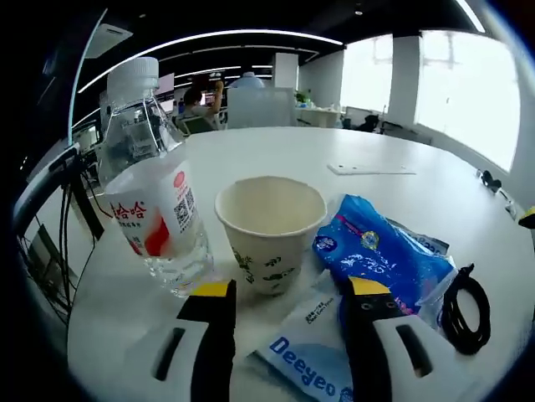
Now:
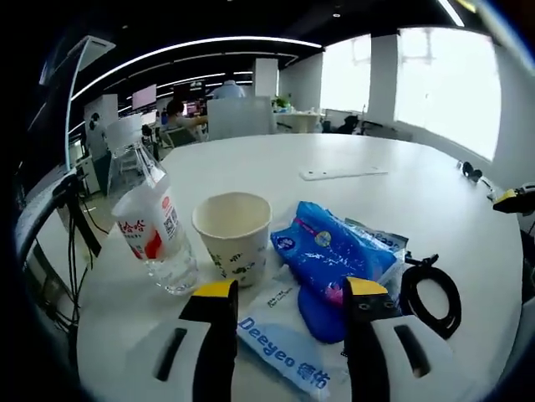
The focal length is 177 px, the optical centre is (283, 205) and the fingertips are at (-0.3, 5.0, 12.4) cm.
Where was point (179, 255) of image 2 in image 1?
[193, 253]
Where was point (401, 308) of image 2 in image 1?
[442, 321]
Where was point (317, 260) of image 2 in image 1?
[362, 265]
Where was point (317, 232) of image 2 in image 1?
[362, 232]
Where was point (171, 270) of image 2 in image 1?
[181, 271]
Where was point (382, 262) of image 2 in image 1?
[436, 270]
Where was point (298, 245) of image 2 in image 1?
[340, 246]
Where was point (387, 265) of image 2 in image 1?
[442, 274]
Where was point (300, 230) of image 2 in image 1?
[342, 228]
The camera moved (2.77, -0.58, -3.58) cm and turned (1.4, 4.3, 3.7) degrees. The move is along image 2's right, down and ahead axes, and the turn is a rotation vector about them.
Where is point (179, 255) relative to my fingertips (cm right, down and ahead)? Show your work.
Same point in image 1: (193, 253)
Lens distortion: too large to triangulate
Estimated depth ≈ 13.7 cm
Right of the camera ≈ -9.5 cm
Down from the camera ≈ 4.6 cm
From the fingertips = (right, down, depth) - fingertips = (-9.5, 4.6, 13.7) - (-0.3, 5.0, 12.4) = (-9.2, -0.4, 1.3) cm
Between the fingers? no
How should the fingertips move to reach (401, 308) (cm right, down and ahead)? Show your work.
Same point in image 1: (442, 321)
Lens distortion: too large to triangulate
Estimated depth ≈ 13.0 cm
Right of the camera ≈ 12.3 cm
Down from the camera ≈ 10.6 cm
From the fingertips = (right, down, depth) - fingertips = (12.3, 10.6, 13.0) - (-0.3, 5.0, 12.4) = (12.6, 5.6, 0.6) cm
Between the fingers? no
